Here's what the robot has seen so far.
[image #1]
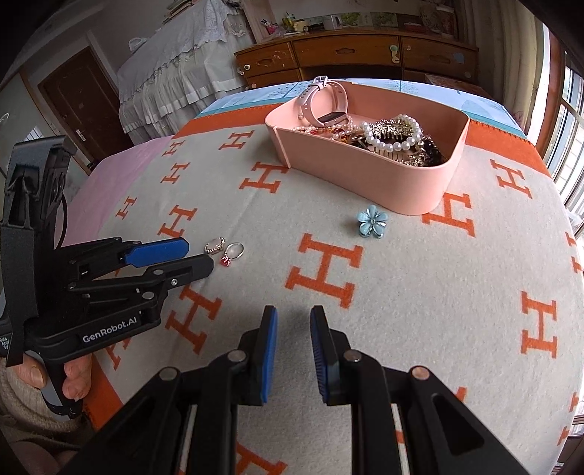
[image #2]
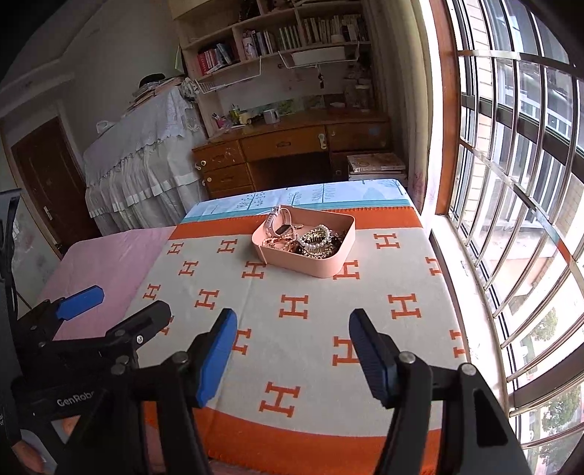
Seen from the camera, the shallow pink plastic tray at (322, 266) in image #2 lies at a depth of 36.4 cm.
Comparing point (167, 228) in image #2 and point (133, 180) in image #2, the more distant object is point (133, 180) in image #2.
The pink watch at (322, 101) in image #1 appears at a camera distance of 24.7 cm.
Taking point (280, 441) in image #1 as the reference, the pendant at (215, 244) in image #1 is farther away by 9.6 cm.
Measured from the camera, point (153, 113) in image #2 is 122.5 cm away.
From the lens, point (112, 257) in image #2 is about 88.4 cm away.
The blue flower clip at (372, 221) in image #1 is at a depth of 14.6 cm.
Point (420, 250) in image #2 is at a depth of 37.7 cm.
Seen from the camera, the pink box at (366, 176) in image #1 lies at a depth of 15.4 cm.
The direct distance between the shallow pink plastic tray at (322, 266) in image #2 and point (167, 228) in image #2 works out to 83.7 cm.
